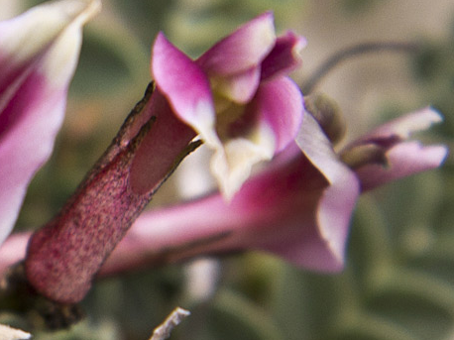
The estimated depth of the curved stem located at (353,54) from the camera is 4in.
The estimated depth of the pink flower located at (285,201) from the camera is 3in.
